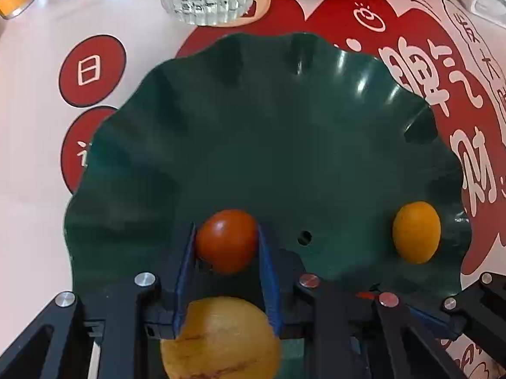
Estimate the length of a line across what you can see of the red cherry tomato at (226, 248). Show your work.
Real size: about 2.8 cm
Edges: (226, 209), (226, 273)
Apparent size = 273 - 209 = 64 px
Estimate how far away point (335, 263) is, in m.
0.130
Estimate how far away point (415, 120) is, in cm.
13.6
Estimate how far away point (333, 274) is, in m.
0.128
